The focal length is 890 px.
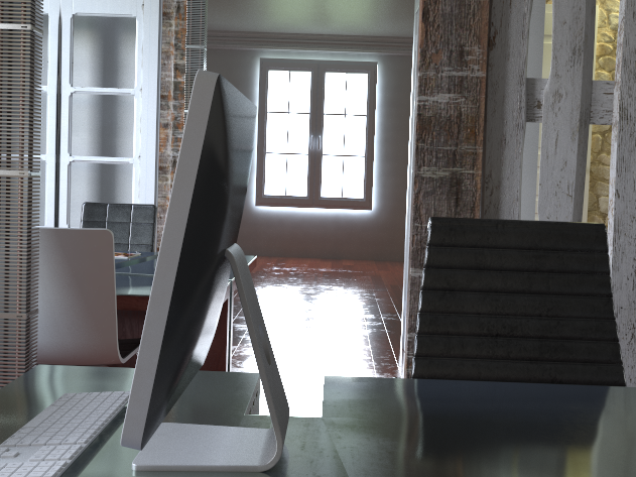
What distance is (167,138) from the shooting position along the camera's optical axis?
220 inches

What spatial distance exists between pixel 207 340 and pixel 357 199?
1084 centimetres

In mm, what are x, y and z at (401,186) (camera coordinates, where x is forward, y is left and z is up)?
(12121, -1139, 713)

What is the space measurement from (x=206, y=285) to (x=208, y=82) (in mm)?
255

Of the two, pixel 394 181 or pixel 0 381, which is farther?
pixel 394 181

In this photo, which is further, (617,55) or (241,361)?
(241,361)

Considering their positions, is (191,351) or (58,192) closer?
(191,351)

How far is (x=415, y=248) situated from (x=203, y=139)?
1497mm

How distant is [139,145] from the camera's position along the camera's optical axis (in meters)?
5.60

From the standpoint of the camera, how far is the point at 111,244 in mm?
2857

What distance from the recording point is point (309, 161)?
1201 cm

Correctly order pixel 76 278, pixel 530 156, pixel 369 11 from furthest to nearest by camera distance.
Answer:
pixel 369 11 → pixel 76 278 → pixel 530 156

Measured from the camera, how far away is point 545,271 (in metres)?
2.08

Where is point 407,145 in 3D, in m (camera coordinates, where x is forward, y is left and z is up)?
(12.08, -1.22, 1.26)

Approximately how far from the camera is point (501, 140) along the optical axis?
2.40m

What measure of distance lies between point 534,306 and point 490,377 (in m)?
0.20

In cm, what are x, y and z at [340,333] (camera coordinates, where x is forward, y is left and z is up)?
(638, -16, -68)

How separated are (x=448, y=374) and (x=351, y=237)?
10.2m

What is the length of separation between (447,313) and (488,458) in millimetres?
862

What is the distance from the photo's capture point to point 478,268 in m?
2.08

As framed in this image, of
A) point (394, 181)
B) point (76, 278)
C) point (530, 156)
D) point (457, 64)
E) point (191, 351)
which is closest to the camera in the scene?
point (191, 351)

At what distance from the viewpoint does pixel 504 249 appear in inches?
82.0

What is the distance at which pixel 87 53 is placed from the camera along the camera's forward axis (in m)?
5.92
